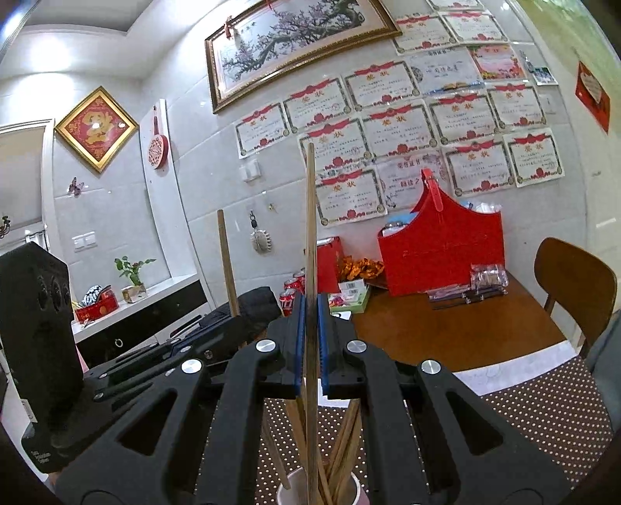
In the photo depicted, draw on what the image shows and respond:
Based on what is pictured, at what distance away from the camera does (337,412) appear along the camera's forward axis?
0.34 meters

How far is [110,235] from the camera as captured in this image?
1073mm

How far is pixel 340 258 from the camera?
918 millimetres

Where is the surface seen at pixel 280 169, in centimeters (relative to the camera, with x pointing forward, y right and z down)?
(99.1, -13.6, -30.0)

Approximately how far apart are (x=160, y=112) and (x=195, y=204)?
71.3 cm

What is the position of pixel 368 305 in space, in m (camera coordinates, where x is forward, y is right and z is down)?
(0.723, 0.180, 0.207)

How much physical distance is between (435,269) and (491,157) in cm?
48.4

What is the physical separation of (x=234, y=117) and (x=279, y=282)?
836 mm

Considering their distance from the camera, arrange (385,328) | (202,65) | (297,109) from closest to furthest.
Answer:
(385,328) < (297,109) < (202,65)

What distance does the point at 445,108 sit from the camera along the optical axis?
0.68 meters

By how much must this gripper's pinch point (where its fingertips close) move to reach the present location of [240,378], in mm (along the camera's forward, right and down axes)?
(-68, -23, 5)

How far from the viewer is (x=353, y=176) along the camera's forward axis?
34.75 inches

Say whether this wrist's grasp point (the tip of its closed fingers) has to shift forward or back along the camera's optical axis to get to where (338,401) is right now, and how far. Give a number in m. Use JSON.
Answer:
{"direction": "forward", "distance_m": 0.232}

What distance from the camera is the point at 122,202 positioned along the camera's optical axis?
1175 millimetres

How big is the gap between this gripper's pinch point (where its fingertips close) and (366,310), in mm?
619

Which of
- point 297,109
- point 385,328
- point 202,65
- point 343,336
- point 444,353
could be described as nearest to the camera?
point 343,336

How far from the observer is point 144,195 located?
1.33 m

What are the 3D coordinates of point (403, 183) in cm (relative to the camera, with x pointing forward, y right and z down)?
(81.7, 33.5, -20.5)

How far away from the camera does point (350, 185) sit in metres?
0.90

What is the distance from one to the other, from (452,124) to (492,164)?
20.9cm

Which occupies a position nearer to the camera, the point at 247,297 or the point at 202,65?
the point at 247,297

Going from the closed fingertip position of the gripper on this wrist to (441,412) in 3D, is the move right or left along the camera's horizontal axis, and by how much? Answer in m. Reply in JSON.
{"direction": "right", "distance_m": 0.034}

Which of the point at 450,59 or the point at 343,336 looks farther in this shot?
the point at 450,59

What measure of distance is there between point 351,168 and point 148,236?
134.9 cm

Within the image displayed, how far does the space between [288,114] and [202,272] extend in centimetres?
100.7

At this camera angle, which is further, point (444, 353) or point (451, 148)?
point (451, 148)

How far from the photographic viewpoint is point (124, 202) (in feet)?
3.90
